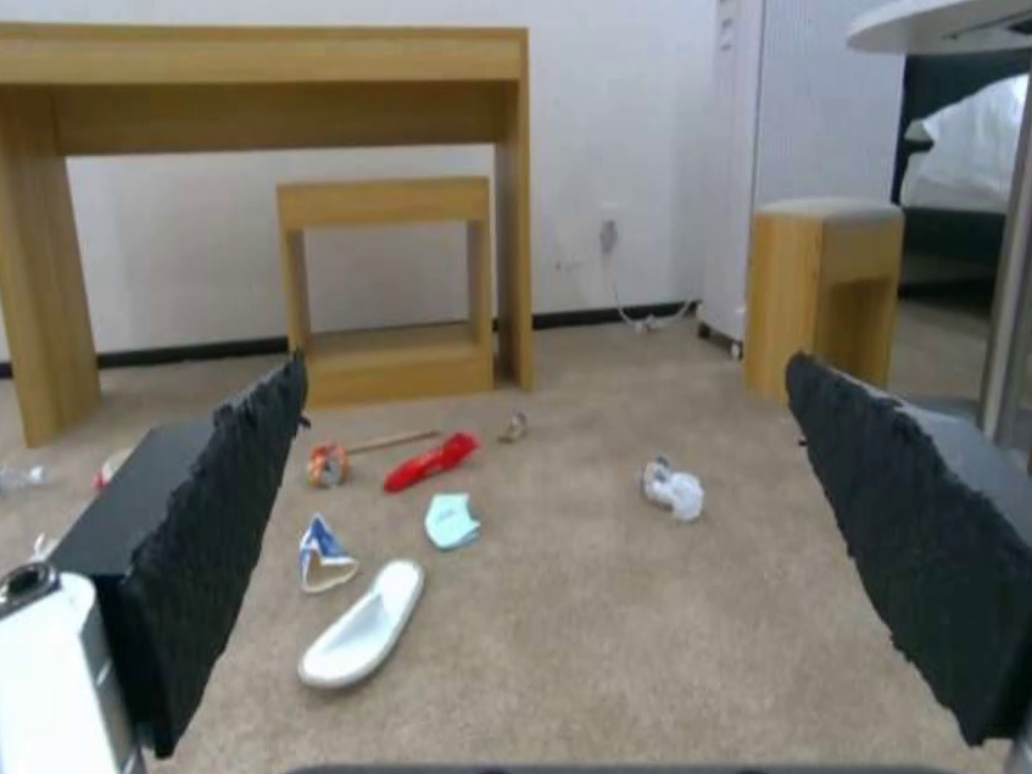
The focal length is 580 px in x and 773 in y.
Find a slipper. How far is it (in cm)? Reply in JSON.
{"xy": [356, 644], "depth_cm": 81.3}
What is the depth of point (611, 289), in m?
2.437
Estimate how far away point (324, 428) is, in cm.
155.3
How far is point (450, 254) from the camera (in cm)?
225.6
